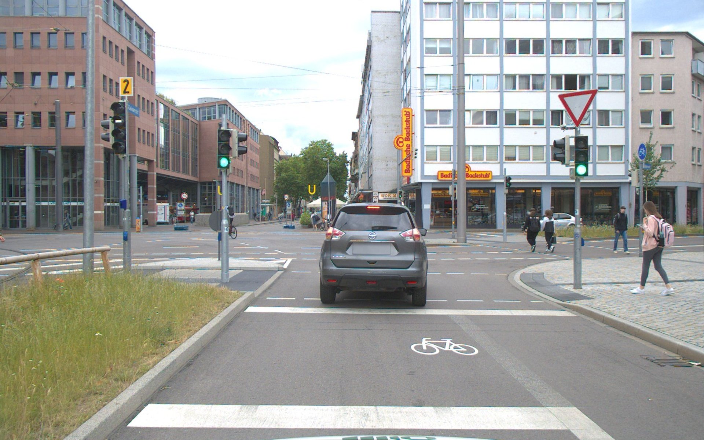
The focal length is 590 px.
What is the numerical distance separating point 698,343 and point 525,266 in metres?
11.4

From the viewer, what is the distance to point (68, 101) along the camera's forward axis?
4963 centimetres

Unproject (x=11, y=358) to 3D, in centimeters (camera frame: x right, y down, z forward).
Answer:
(-273, 107, 467)

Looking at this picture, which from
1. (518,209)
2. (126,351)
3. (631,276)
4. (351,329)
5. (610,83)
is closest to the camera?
(126,351)

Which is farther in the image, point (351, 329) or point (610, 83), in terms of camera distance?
point (610, 83)

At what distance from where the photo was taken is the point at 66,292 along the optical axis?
21.3ft

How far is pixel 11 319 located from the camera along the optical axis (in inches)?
219

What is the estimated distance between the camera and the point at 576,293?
455 inches

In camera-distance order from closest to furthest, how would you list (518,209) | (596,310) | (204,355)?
(204,355) → (596,310) → (518,209)

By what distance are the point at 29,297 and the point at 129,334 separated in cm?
203

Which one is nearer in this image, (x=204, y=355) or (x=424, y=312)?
(x=204, y=355)

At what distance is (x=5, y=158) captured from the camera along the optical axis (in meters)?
50.8

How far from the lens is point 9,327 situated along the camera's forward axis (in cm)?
546

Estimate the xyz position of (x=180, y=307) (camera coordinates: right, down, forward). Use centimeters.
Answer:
(-233, 115, 782)

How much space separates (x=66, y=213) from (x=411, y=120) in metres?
30.4

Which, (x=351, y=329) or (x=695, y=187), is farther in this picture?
(x=695, y=187)

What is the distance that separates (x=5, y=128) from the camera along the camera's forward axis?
4968 centimetres

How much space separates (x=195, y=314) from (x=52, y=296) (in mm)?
2167

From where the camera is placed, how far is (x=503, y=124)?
161 feet

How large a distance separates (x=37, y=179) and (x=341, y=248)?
164 feet

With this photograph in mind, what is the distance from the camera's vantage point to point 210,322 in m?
7.48

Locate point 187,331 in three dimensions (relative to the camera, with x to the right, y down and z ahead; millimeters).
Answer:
(-1997, 1291, 6965)

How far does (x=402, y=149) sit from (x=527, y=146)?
34.1 feet
